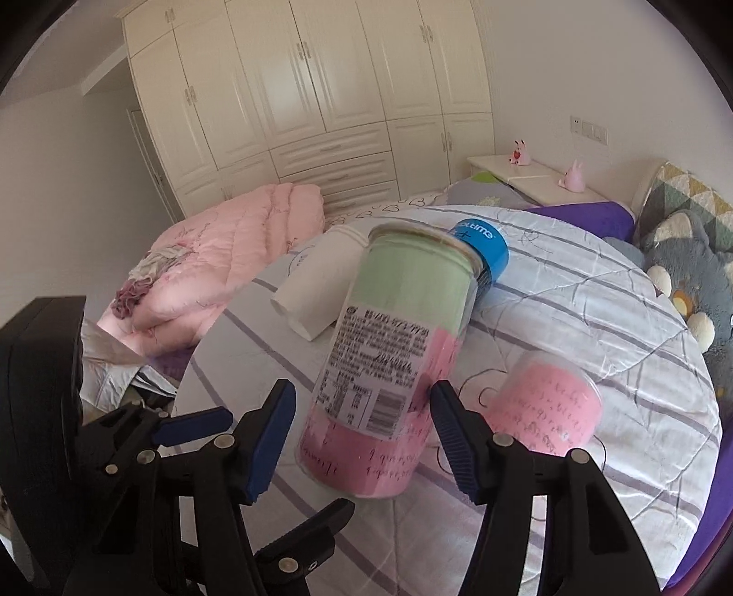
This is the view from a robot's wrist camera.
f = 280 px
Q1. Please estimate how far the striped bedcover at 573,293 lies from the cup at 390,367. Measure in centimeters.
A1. 23 centimeters

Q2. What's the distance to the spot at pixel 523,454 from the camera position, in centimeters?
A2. 6 centimeters

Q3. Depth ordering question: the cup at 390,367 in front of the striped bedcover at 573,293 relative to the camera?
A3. yes

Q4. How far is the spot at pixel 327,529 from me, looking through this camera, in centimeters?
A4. 8 centimeters

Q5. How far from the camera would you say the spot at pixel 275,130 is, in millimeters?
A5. 1549 millimeters

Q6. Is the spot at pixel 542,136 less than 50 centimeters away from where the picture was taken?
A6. no

